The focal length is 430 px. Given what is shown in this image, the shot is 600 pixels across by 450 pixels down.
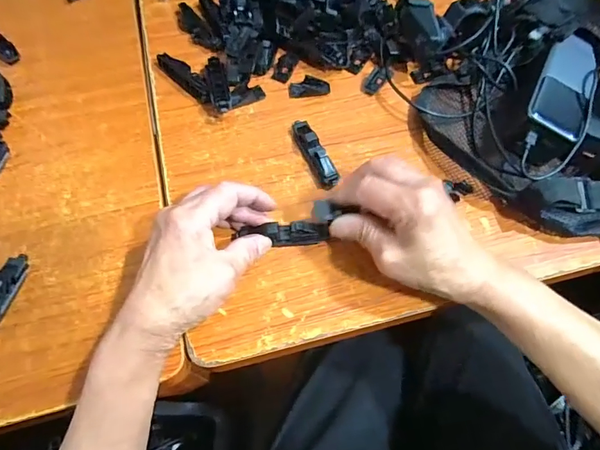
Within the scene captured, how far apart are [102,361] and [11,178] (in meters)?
0.229

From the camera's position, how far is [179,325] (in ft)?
0.985

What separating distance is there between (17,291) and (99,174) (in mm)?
125

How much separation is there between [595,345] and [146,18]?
0.547 metres

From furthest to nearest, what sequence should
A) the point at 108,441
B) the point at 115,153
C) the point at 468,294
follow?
the point at 115,153 → the point at 468,294 → the point at 108,441

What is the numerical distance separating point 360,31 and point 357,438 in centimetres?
42.5

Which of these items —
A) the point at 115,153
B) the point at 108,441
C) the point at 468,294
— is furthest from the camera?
the point at 115,153

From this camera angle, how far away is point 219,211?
12.49 inches

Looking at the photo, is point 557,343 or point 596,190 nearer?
point 557,343

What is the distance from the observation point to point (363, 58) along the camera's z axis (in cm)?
47.5

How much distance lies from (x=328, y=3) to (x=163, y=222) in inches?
11.97

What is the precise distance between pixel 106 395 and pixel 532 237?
36.2 cm

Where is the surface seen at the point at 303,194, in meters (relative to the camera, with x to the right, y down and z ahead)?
(0.003, -0.028, 0.397)

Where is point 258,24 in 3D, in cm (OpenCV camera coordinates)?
(-4.5, -21.9, 46.8)

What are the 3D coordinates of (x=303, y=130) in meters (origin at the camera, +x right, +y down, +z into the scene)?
(0.004, -0.094, 0.423)

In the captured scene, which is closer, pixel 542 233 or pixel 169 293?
pixel 169 293

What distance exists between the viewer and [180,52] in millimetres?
481

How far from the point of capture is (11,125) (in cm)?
43.3

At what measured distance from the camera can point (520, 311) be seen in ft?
0.950

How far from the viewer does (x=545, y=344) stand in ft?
0.944

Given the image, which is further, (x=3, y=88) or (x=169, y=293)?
(x=3, y=88)

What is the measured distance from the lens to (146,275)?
30.2 centimetres

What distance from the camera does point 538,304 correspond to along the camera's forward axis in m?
0.298
